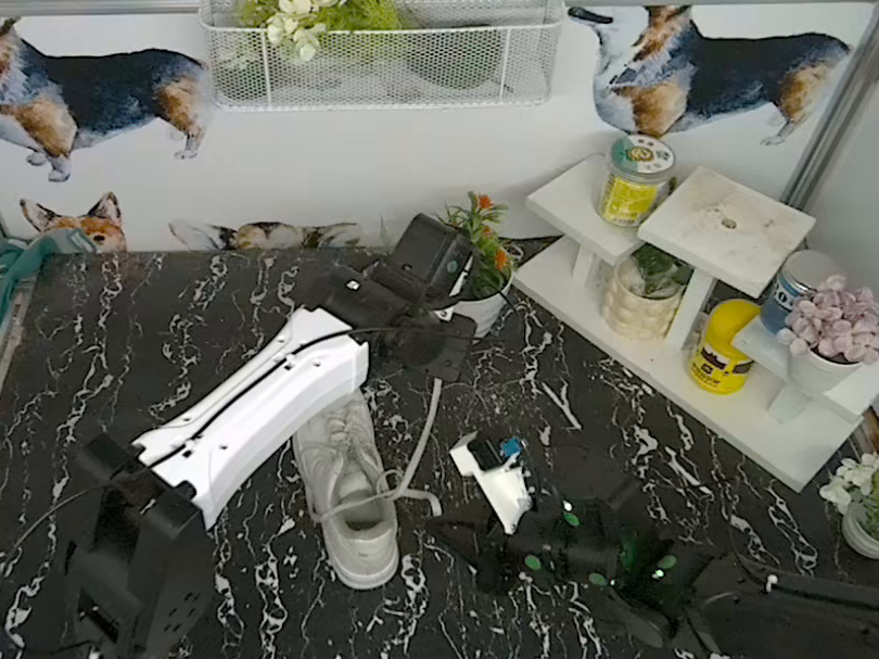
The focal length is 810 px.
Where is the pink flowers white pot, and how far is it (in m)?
(840, 327), 0.804 m
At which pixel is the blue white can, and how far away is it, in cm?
(799, 276), 87.0 cm
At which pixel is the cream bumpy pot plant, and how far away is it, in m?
(640, 300), 1.055 m
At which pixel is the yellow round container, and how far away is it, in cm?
(715, 366), 100.9 cm
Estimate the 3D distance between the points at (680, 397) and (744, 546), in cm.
20.0
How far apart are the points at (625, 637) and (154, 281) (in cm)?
79.0
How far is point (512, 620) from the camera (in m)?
0.884
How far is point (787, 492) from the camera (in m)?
0.976
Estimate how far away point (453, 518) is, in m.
0.783
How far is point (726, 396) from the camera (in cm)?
103.0
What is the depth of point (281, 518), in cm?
96.2
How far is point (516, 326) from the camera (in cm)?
115.2
